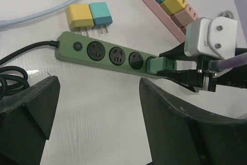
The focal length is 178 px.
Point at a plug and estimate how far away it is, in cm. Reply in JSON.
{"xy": [155, 66], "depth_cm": 34.5}
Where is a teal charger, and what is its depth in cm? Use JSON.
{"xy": [100, 13], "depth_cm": 34.3}
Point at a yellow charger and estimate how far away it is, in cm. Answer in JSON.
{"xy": [79, 17], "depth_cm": 31.9}
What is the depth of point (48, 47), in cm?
30.9
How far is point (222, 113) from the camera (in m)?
0.514
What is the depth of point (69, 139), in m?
0.295
